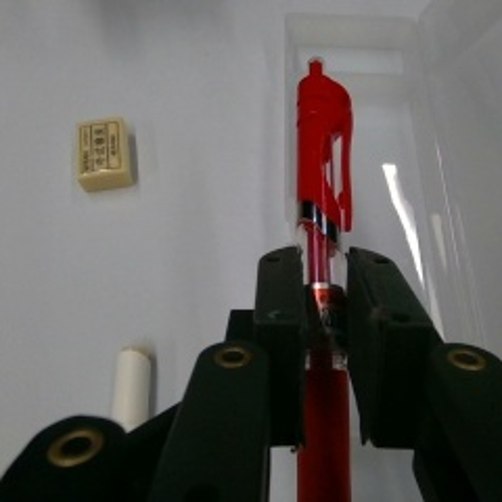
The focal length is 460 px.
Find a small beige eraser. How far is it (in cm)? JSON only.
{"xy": [103, 155], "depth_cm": 20.9}
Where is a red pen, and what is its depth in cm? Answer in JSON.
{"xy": [323, 97], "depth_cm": 11.2}
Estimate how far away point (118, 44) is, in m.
0.26
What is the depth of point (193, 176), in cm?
22.2
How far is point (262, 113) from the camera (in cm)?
23.9
